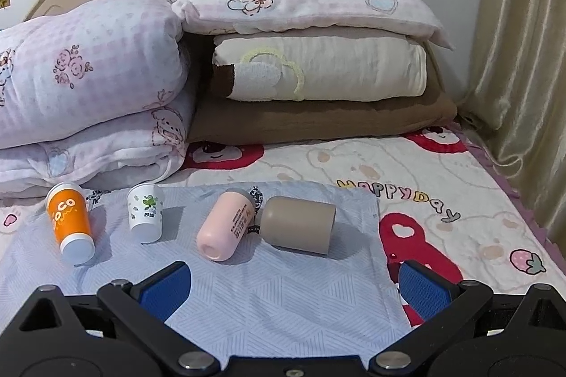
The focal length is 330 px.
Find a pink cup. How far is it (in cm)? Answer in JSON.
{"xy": [226, 225], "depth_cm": 46.8}
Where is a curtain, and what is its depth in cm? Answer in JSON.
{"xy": [562, 58], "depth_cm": 68.8}
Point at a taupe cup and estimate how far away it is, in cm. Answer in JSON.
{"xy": [300, 225], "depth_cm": 46.3}
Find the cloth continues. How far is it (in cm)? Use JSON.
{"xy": [276, 308], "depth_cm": 42.4}
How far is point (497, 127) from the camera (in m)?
1.09
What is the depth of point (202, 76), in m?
0.77
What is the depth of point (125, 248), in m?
0.49
